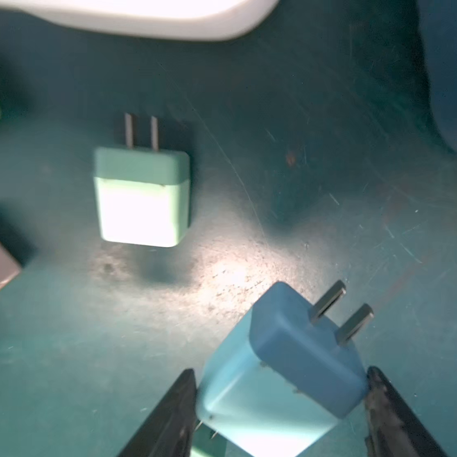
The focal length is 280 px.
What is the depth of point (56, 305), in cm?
18.3
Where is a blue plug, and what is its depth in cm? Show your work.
Location: (283, 383)
Edge pixels: (238, 322), (346, 415)
Size in pixels = sqrt((346 - 238)**2 + (415 - 322)**2) = 143 px
Actual size ~ 4.3 cm
Distance from the camera = focal length * actual size / size in pixels = 280 * 4.3 / 143 = 8.4 cm
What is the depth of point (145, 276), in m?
0.178
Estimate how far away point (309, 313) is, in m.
0.089
